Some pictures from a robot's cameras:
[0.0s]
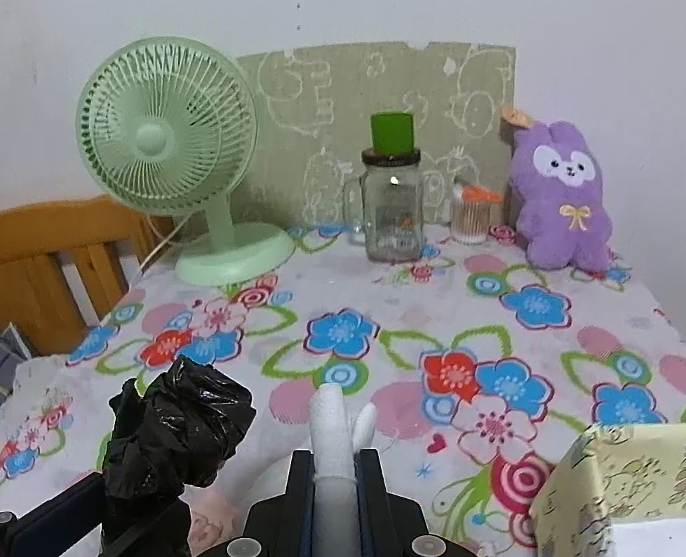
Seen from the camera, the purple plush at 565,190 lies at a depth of 49.9 centimeters.
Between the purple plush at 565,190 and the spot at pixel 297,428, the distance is 43.6 centimeters.
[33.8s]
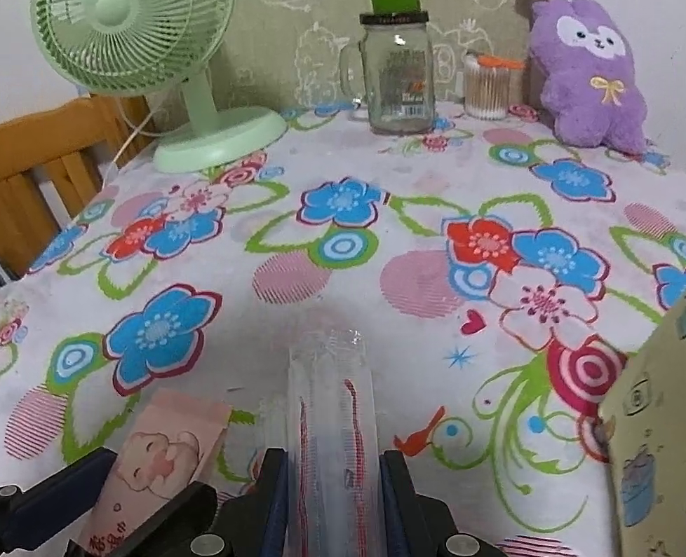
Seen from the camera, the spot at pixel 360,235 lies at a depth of 31.5 centimeters.
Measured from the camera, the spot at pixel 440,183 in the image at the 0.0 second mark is 64.3 centimeters away.
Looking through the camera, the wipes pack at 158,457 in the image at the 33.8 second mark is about 13.3 centimeters away.
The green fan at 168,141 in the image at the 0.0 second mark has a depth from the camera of 41.3 centimeters.
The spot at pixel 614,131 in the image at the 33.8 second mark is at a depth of 40.1 centimeters.
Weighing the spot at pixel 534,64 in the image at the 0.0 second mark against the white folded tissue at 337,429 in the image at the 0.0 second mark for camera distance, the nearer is the white folded tissue at 337,429 in the image at the 0.0 second mark.
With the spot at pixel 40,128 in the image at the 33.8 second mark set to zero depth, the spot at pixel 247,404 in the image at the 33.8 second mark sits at -36.7 centimeters.
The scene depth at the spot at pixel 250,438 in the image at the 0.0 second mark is 31.7 centimeters.
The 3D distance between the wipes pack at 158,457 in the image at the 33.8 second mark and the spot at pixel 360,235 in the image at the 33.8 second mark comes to 21.9 centimeters.
